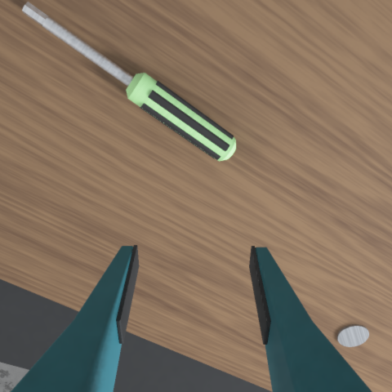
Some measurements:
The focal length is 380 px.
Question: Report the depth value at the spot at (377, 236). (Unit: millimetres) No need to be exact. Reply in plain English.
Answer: Estimated at 238mm.

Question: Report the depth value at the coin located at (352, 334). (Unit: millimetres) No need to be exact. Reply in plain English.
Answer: Estimated at 281mm.

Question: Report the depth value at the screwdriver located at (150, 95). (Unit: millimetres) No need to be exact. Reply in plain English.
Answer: Estimated at 177mm.

